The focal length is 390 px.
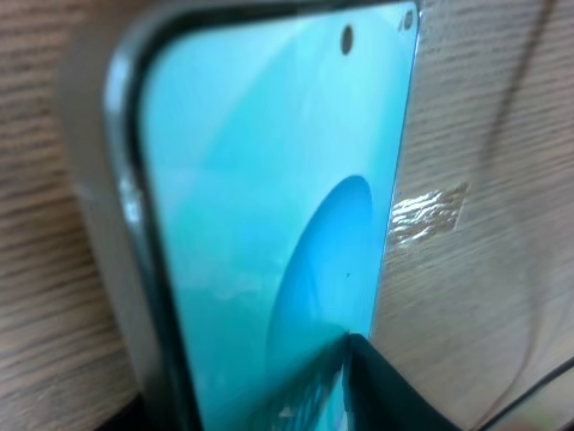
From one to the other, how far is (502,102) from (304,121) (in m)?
0.074

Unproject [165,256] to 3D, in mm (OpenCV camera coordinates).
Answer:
(-19, 7, 61)

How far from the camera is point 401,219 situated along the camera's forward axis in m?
0.111

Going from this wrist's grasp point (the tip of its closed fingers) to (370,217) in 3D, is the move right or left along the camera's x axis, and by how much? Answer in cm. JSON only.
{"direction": "right", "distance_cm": 2.1}

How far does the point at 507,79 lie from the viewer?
4.11 inches

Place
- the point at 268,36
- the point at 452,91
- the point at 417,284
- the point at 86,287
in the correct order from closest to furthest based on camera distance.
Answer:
the point at 268,36 → the point at 86,287 → the point at 452,91 → the point at 417,284

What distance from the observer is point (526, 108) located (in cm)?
11.4

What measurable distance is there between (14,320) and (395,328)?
0.113 m

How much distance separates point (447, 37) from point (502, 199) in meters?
0.066

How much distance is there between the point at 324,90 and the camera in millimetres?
63

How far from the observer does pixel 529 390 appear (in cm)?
26.0

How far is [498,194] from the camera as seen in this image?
0.421 feet

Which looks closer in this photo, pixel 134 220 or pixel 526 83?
pixel 134 220

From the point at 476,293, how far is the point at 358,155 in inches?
4.31

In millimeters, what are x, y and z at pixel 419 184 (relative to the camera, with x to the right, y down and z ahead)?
(36, -8, 107)

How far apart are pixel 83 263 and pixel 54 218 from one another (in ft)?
0.036

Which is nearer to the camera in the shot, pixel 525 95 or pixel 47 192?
pixel 47 192

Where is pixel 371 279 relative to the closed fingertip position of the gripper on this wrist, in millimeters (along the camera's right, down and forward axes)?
(25, -16, 11)

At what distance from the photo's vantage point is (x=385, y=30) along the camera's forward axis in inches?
2.72

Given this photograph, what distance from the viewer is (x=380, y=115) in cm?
7.7

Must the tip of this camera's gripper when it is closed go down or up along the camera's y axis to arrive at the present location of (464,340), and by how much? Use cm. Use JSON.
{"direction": "down", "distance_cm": 2.1}

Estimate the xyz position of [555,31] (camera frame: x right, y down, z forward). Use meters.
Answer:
(0.072, -0.050, 0.104)

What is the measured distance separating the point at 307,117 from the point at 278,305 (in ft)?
0.117

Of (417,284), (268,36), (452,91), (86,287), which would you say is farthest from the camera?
(417,284)

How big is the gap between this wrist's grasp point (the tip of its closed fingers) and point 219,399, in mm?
23

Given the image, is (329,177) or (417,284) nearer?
(329,177)

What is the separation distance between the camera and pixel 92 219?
6.9 cm
